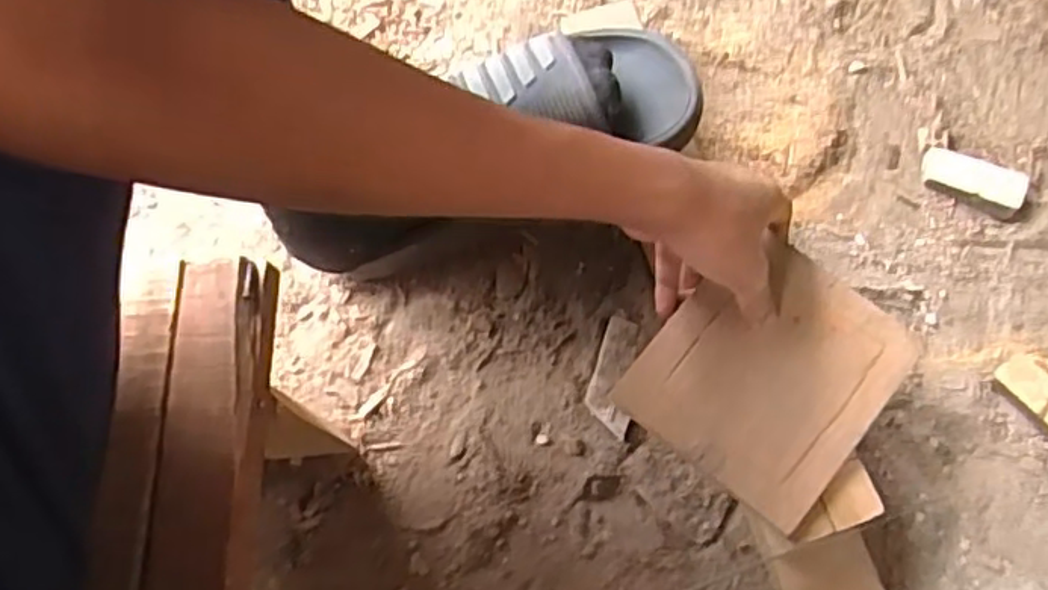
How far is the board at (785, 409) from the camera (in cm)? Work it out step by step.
Edge pixels: (839, 280), (696, 471)
Actual size ≈ 13.4 cm
Size in the image = sqrt((839 - 696)^2 + (471 - 280)^2) = 239 px
Focal length ≈ 860 px
Distance = focal length * actual size / size in the image = 860 * 13.4 / 239 = 48.2 cm
